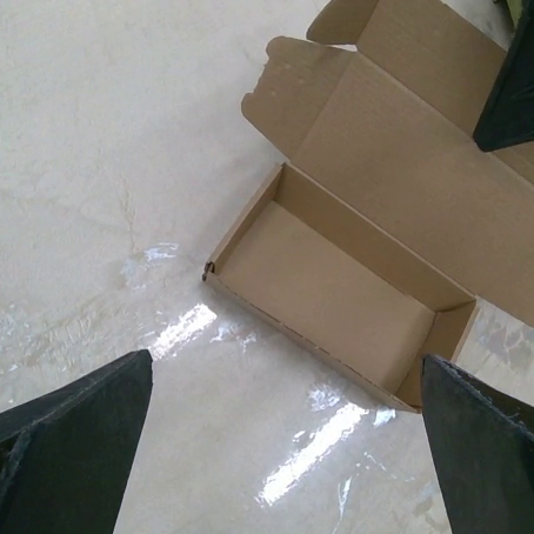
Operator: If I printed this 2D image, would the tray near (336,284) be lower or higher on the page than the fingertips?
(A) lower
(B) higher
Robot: B
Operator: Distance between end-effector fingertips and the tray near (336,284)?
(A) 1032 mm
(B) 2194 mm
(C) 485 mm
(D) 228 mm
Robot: D
